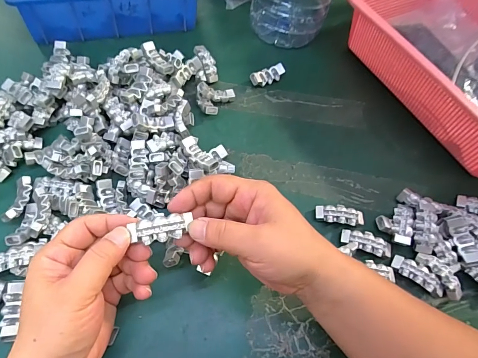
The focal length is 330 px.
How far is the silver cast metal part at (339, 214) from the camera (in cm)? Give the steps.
Endpoints: (314, 211), (363, 218)
Actual span ≈ 5.1 cm
Span in pixels = √((363 - 314)² + (218 - 211)²) = 49 px
Depth = focal length · actual span / span in pixels = 330 · 5.1 / 49 = 34.3 cm
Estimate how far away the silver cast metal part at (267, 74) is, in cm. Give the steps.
Endpoints: (251, 82), (285, 69)
Actual span ≈ 4.8 cm
Span in pixels = √((285 - 251)² + (82 - 69)²) = 36 px
Depth = focal length · actual span / span in pixels = 330 · 4.8 / 36 = 44.0 cm
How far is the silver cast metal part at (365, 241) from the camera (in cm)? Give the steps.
Endpoints: (341, 232), (391, 251)
Actual span ≈ 5.3 cm
Span in pixels = √((391 - 341)² + (251 - 232)²) = 53 px
Depth = focal length · actual span / span in pixels = 330 · 5.3 / 53 = 33.0 cm
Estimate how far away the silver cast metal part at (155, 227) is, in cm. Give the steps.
Endpoints: (128, 231), (193, 219)
Actual span ≈ 4.9 cm
Span in pixels = √((193 - 128)² + (231 - 219)²) = 66 px
Depth = focal length · actual span / span in pixels = 330 · 4.9 / 66 = 24.5 cm
